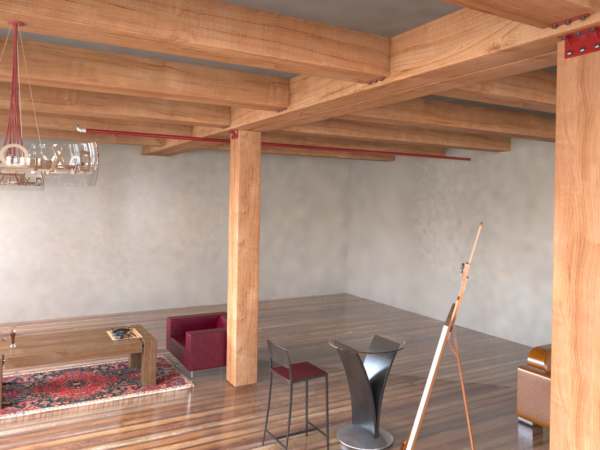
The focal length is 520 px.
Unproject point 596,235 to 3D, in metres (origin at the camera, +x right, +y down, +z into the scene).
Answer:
(1.39, 0.16, 2.43)

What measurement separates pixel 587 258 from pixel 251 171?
433 centimetres

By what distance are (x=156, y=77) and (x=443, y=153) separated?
6.80 meters

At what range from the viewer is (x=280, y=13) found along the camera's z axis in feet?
10.3

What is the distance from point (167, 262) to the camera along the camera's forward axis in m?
10.5

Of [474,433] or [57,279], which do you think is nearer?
[474,433]

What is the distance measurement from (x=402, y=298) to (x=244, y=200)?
5.80m

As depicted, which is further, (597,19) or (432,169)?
(432,169)

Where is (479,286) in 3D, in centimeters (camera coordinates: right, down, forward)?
(315, 149, 911)

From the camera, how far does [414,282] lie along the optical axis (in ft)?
34.6

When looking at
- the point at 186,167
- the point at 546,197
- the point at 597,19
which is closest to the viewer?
the point at 597,19

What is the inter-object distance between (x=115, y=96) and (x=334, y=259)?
26.0 feet

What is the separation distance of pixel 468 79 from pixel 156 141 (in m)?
6.24

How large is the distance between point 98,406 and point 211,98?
11.7 feet

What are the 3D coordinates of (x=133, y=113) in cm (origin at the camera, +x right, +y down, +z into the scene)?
(-180, -94, 559)

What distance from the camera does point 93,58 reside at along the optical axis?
402cm

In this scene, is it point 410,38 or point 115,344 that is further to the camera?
point 115,344

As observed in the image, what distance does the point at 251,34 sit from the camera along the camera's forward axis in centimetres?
308

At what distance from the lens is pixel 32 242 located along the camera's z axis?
9.30 meters

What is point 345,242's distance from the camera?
12630 millimetres

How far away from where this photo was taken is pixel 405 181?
1083 cm

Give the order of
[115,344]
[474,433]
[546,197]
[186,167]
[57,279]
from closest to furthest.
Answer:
1. [474,433]
2. [115,344]
3. [546,197]
4. [57,279]
5. [186,167]

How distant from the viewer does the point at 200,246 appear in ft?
35.5
